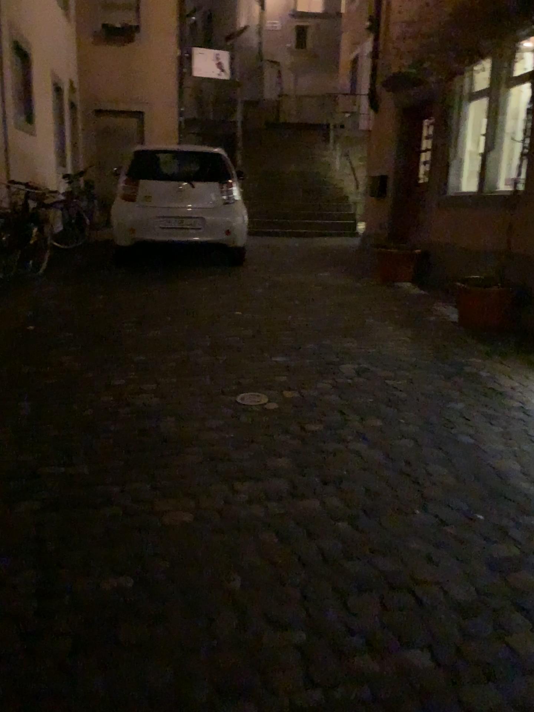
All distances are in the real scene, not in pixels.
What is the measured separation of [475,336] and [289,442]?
7.86 ft

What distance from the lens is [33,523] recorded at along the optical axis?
7.32 ft

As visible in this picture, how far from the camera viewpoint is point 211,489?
249cm

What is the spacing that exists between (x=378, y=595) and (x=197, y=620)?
58cm

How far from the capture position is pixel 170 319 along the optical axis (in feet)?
16.2

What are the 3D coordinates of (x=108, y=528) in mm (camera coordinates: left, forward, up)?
(589, 2209, -675)

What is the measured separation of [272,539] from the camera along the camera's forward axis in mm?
2160

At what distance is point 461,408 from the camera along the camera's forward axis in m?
3.31

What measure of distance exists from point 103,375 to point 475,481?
232 cm

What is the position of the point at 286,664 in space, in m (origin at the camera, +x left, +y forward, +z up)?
(-0.06, 1.62, -0.87)

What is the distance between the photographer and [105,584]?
1.93 metres

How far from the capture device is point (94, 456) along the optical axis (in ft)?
9.05

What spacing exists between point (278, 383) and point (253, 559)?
1657mm

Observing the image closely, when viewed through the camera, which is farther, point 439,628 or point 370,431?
point 370,431

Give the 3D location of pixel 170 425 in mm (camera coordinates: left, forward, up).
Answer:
(502, 3080, -404)

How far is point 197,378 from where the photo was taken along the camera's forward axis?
3.72 metres

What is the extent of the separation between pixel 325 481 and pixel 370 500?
0.23m

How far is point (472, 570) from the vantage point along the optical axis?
200cm

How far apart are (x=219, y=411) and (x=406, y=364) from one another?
1423 mm
